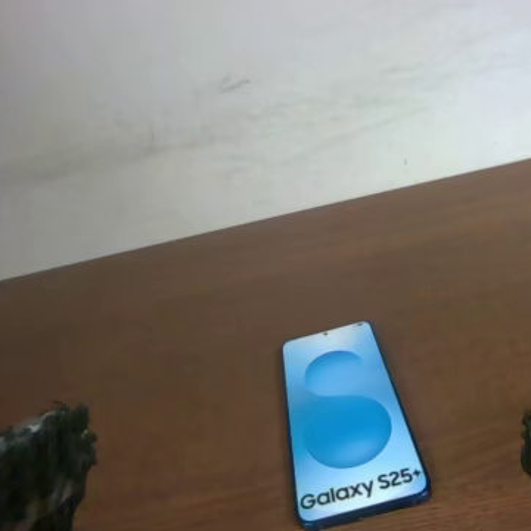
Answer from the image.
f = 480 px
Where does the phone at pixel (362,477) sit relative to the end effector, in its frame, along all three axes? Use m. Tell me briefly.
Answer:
I'd say 0.026 meters right, 0.155 meters down and 0.121 meters forward.
